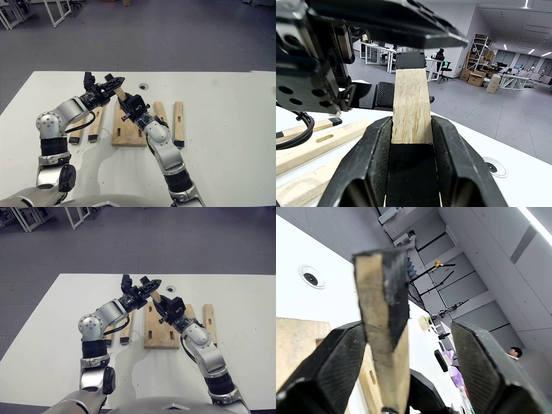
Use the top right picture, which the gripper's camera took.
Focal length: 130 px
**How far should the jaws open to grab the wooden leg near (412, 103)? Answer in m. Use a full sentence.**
The physical width of the wooden leg near (412, 103) comes out to 0.027 metres.

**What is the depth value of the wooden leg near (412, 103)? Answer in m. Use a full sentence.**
From the look of it, the wooden leg near (412, 103) is 0.099 metres from the camera.

